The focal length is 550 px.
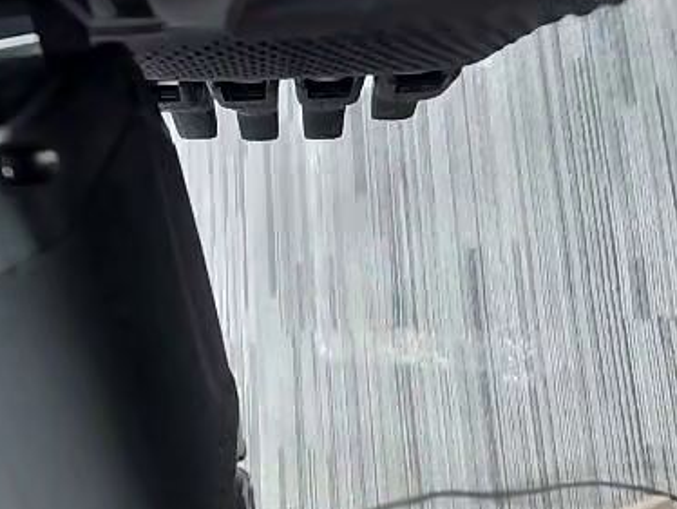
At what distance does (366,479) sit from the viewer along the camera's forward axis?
3.504ft

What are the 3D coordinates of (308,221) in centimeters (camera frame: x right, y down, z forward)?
(-6.8, -7.4, 123.5)

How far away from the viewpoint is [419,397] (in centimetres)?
97.6

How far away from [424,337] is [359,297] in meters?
0.17

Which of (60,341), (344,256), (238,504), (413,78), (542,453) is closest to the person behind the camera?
(60,341)

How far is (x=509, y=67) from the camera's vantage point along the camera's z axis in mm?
847

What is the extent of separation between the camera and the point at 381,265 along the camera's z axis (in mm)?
1052

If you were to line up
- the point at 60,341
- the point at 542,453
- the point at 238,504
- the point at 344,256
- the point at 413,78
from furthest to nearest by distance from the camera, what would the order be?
the point at 344,256, the point at 542,453, the point at 413,78, the point at 238,504, the point at 60,341

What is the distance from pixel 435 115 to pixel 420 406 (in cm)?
49.7

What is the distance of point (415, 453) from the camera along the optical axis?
97.7 cm

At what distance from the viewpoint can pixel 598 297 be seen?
2.466ft

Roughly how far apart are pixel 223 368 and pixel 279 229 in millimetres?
1257

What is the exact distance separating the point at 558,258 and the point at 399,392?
0.38 metres

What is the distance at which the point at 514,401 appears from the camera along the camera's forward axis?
83.9 centimetres

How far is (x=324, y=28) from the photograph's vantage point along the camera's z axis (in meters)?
0.06

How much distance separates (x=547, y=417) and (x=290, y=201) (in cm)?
71.0

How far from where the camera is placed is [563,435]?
0.79 m

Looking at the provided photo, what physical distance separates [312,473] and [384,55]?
1.22 m

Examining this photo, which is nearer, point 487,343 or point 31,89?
point 31,89

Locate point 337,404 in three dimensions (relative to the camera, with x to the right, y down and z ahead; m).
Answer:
(-0.005, 0.301, 1.137)

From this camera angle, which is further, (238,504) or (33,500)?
(238,504)

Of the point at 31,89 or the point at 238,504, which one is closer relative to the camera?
the point at 31,89

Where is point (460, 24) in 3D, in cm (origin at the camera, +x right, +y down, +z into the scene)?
(1.4, -2.7, 6.5)
